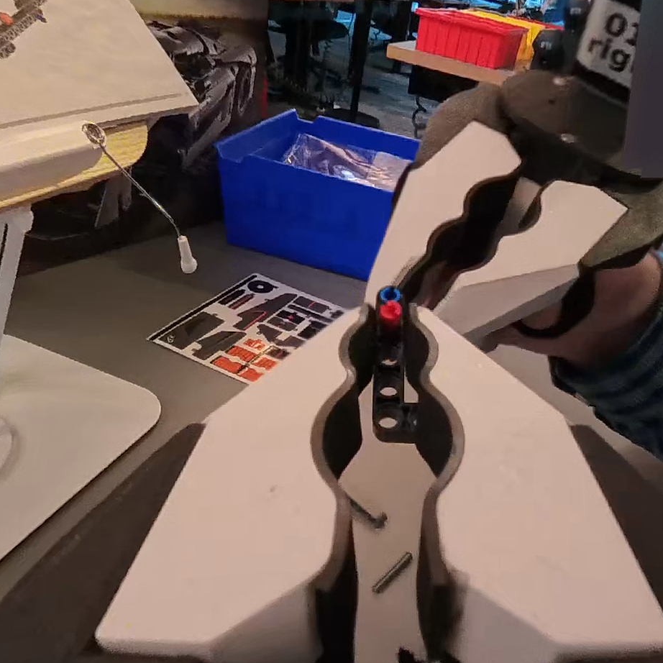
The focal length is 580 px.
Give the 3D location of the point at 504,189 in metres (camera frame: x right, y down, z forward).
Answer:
(0.060, -0.048, 0.197)

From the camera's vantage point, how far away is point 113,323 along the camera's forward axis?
487 mm

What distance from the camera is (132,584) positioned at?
0.070 meters

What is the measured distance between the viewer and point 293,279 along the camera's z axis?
1.939 feet

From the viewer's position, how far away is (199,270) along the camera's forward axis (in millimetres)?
582

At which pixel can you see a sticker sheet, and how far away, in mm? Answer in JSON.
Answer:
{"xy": [251, 332], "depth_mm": 503}

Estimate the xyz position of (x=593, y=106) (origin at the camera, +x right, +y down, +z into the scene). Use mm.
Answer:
(104, -88, 226)

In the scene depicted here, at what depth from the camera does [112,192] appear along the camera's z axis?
22.17 inches

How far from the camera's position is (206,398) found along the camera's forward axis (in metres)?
0.423

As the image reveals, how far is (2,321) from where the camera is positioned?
377mm

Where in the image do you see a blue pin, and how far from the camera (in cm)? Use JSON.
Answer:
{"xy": [388, 293], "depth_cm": 14.2}

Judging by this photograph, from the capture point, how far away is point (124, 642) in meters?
0.064

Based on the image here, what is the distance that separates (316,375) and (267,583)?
4.5 centimetres

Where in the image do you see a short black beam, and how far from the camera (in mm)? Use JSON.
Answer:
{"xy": [389, 400], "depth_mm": 132}
